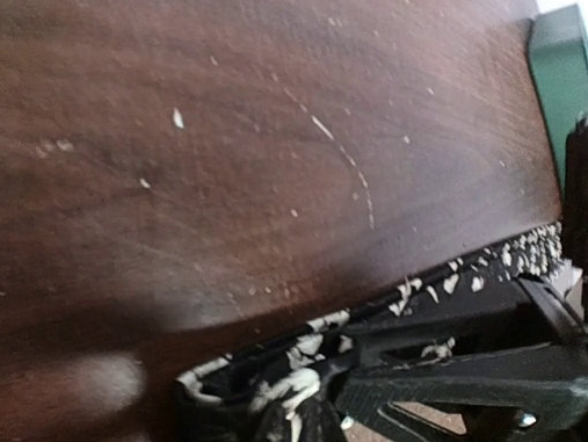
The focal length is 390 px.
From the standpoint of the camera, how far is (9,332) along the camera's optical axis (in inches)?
2.91

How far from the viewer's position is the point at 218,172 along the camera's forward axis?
11.6cm

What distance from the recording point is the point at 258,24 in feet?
0.415

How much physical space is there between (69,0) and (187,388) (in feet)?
0.368

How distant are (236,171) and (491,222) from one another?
22.7 cm

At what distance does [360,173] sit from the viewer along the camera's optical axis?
0.532 feet

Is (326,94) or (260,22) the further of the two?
(326,94)

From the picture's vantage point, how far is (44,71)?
8.0cm

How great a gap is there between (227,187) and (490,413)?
119mm

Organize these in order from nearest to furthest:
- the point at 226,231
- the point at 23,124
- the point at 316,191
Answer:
the point at 23,124 < the point at 226,231 < the point at 316,191

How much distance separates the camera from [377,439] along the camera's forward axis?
16.8 centimetres

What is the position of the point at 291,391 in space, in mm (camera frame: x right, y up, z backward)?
(-1, -46, -98)

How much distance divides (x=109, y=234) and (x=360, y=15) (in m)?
0.149

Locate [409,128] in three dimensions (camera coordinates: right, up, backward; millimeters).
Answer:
(60, 48, -191)

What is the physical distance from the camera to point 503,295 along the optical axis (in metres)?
0.144

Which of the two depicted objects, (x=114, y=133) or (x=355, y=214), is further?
(x=355, y=214)

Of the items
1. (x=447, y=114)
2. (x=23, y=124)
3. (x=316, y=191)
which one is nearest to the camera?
(x=23, y=124)

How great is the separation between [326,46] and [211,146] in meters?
0.072

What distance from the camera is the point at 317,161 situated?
0.474ft

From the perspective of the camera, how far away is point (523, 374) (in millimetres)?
100

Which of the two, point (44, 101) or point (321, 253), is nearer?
point (44, 101)

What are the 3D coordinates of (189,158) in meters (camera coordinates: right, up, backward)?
(-0.030, 0.018, -0.109)

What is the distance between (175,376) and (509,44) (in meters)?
0.445
